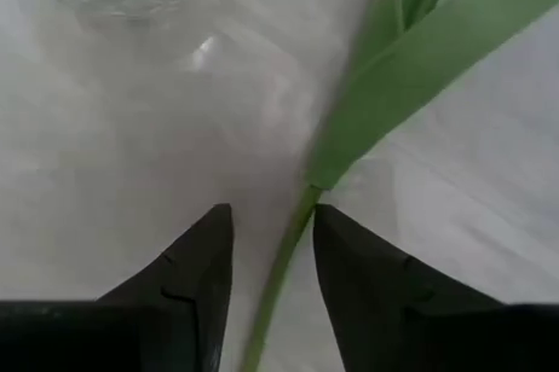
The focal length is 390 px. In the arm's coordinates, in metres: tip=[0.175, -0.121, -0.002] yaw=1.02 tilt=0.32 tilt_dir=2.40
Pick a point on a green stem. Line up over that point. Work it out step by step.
Green stem: pixel (311, 195)
Going straight down, the gripper lands at: (275, 223)
Offset right in the image ~ 0.009 m
Offset up in the image ~ 0.009 m
Image right, in the arm's axes = (cos(yaw), sin(yaw)) = (cos(1.02), sin(1.02)) = (0.523, 0.852)
Image up, in the arm's axes = (-sin(yaw), cos(yaw)) = (-0.852, 0.523)
Move = offset right * image right + offset up * image up = 0.009 * (0.523, 0.852) + 0.009 * (-0.852, 0.523) = (-0.003, 0.012) m
Target = tip + move = (0.175, -0.121) + (-0.003, 0.012) = (0.172, -0.109) m
Length of the move = sqrt((-0.003)**2 + 0.012**2) = 0.012 m
Lined up before moving (within 0.02 m)? 0.012 < 0.02, so yes
